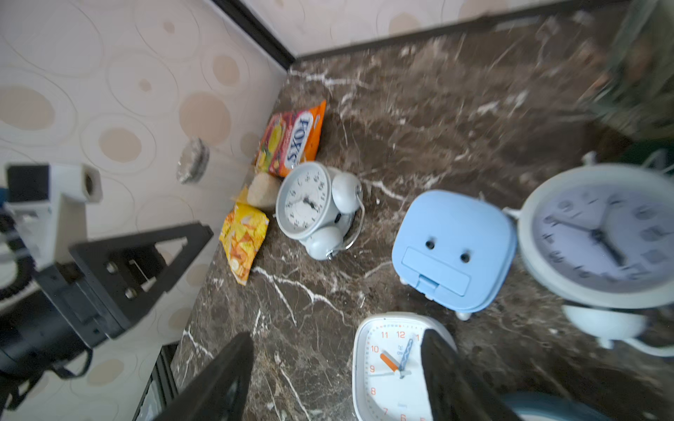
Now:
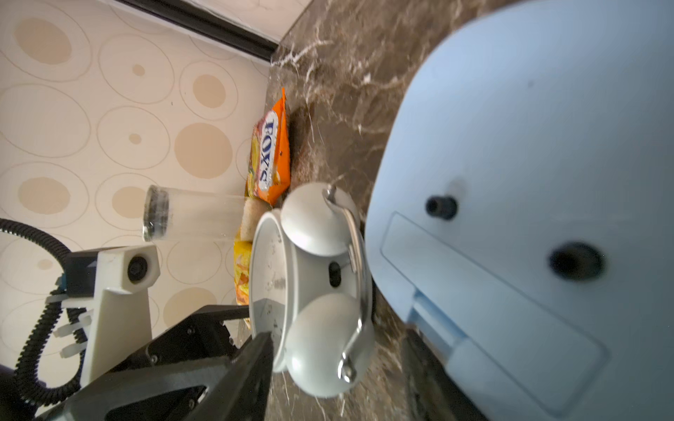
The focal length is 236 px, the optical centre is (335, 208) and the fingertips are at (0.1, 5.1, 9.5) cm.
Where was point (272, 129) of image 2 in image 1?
[307, 125]
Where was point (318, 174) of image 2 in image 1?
[350, 166]
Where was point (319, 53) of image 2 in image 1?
[359, 90]
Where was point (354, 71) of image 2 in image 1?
[392, 113]
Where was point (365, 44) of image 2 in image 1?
[402, 102]
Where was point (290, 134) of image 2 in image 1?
[321, 133]
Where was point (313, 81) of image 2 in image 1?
[350, 105]
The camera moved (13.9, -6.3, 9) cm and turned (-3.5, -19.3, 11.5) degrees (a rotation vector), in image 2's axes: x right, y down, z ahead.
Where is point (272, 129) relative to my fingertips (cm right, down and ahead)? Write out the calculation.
In image 1: (307, 125)
Lens distortion: small
Without the rotation = (307, 125) rotated by (3.5, 19.3, -11.5) degrees = (369, 107)
Disparity in x = 369 - 272 = 97 px
Pixels from centre = 369 - 335 = 34 px
Depth = (focal length * move right - pixels from centre * move ahead) / disparity = (236 * 13.9 - 34 * 9) / 97 = (3280.4 - 306) / 97 = 2974.4 / 97 = 30.7 cm
Right of the camera ~ -8.1 cm
Down from the camera ~ -9.6 cm
Offset = (right, down, depth) - fingertips = (-8.1, -9.6, 30.7) - (0.1, 5.1, 9.5) = (-8.2, -14.7, 21.2) cm
Is that point where the fingertips would close? no
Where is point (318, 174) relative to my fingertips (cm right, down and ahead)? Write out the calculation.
In image 1: (350, 166)
Lens distortion: small
Without the rotation = (350, 166) rotated by (3.5, 19.3, -11.5) degrees = (424, 136)
Disparity in x = 424 - 318 = 106 px
Pixels from centre = 424 - 335 = 89 px
Depth = (focal length * move right - pixels from centre * move ahead) / disparity = (236 * 13.9 - 89 * 9) / 106 = (3280.4 - 801) / 106 = 2479.4 / 106 = 23.4 cm
Right of the camera ~ -1.7 cm
Down from the camera ~ -3.2 cm
Offset = (right, down, depth) - fingertips = (-1.7, -3.2, 23.4) - (0.1, 5.1, 9.5) = (-1.8, -8.3, 13.9) cm
Is that point where the fingertips would close? no
